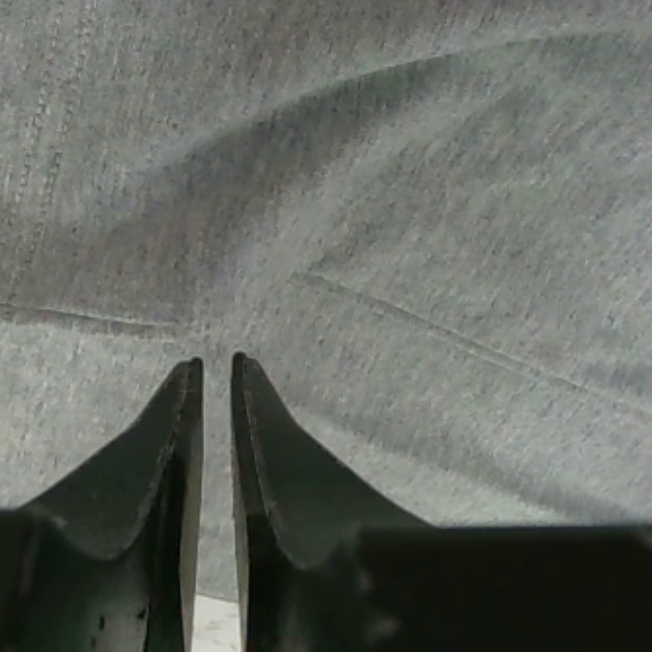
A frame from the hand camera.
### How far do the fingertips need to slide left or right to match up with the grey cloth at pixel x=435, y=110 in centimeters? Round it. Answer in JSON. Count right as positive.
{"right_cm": 5}

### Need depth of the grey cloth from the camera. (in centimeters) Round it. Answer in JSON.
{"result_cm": 16}

